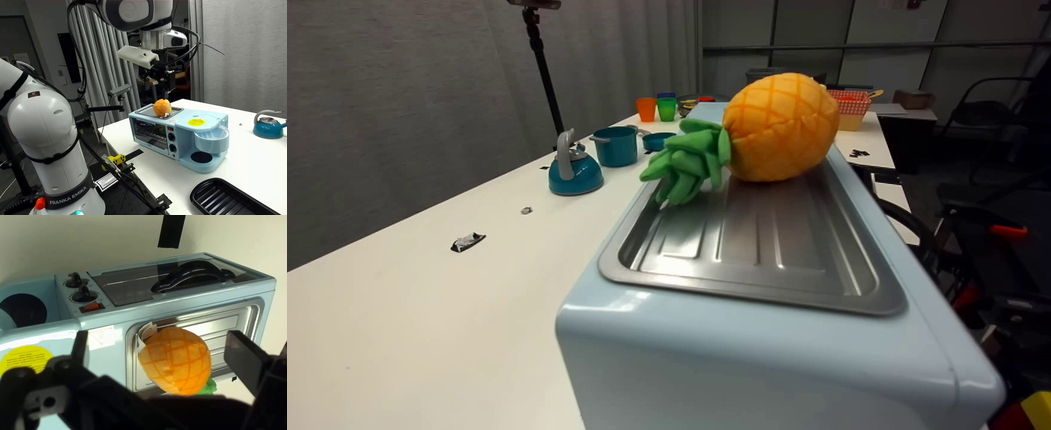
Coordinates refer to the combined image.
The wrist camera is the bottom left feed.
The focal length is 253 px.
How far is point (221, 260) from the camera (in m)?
0.47
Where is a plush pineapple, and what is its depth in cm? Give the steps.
Position in the image: (177, 361)
Edge pixels: (137, 355), (211, 365)
Apparent size = sqrt((211 - 137)**2 + (365 - 355)**2) = 75 px
Physical size ~ 9.4 cm
Distance from the camera = focal length * physical size / apparent size = 253 * 9.4 / 75 = 31.7 cm
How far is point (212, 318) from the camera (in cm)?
36.5
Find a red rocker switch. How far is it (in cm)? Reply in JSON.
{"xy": [91, 306], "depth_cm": 32.9}
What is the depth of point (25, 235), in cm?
44.1
